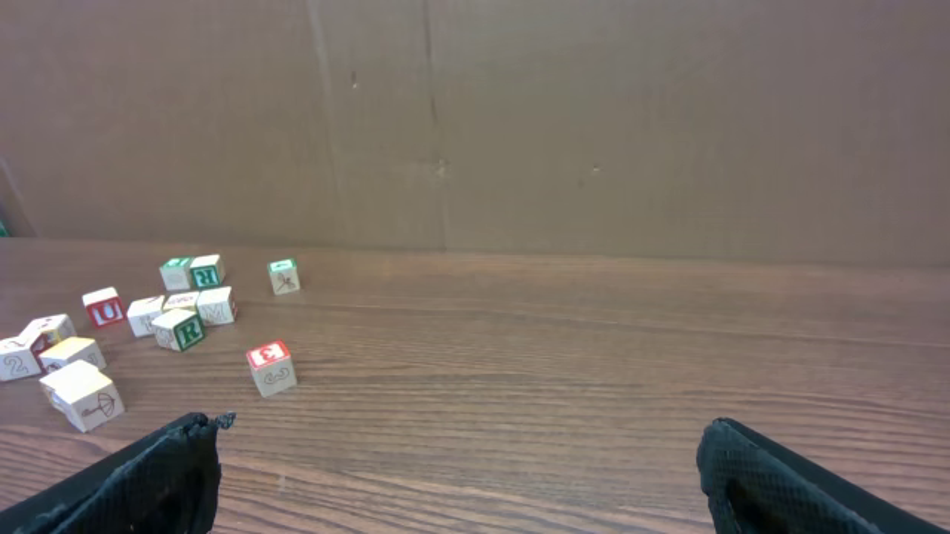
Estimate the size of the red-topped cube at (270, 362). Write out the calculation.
True size ≈ 4.1 cm
Edge pixels: (264, 344), (280, 391)
Apparent size = √((280 - 264)² + (391 - 344)²) = 50 px
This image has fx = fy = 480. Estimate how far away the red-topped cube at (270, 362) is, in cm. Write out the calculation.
Distance from the camera = focal length · true size / apparent size = 480 · 4.1 / 50 = 39.4 cm
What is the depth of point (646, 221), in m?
0.583
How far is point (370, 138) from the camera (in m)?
0.616
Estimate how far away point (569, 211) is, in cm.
59.9
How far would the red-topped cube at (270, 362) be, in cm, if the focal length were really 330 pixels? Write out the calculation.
Distance from the camera = focal length · true size / apparent size = 330 · 4.1 / 50 = 27.1 cm
